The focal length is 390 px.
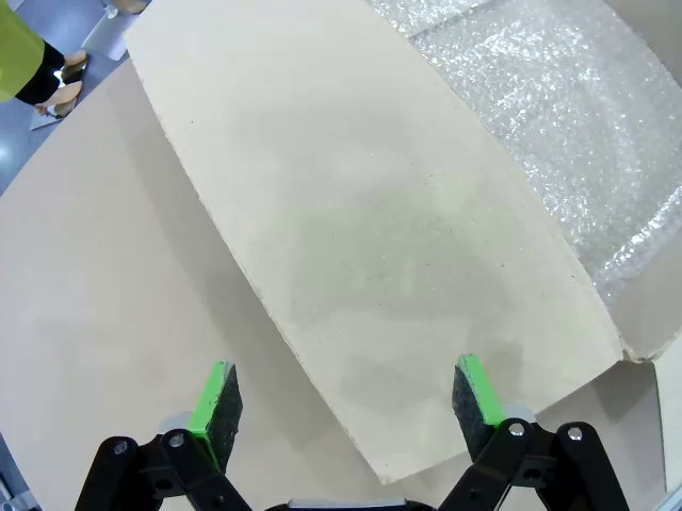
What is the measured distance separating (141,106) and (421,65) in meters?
0.243

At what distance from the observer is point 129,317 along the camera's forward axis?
259mm

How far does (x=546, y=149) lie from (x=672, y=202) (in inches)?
4.46

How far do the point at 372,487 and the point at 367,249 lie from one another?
6.73 inches

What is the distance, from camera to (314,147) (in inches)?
6.55

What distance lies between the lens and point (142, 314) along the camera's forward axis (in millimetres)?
258

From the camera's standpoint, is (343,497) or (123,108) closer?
(343,497)

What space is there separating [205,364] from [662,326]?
0.270 metres

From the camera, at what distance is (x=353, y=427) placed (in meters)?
0.170

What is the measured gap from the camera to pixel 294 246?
17.3cm

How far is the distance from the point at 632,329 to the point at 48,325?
420 mm

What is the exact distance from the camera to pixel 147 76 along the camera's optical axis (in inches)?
7.94

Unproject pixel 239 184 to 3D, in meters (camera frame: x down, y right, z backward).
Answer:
(-0.037, -0.049, -0.180)

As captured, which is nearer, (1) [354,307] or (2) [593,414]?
(1) [354,307]

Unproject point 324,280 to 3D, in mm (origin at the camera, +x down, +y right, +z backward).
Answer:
(8, -7, -169)

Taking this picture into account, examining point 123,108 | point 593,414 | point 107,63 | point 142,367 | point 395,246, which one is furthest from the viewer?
point 107,63

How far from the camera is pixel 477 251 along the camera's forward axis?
14.6cm

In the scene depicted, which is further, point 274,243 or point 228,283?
point 228,283

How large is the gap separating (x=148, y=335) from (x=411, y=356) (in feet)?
0.647

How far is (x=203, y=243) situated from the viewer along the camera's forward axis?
10.13 inches

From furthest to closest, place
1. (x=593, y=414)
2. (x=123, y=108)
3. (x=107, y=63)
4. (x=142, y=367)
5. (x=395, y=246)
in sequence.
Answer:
(x=107, y=63), (x=123, y=108), (x=142, y=367), (x=593, y=414), (x=395, y=246)

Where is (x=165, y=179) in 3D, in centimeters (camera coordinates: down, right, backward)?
(-6.2, -13.1, -26.6)

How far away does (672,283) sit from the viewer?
0.152 meters
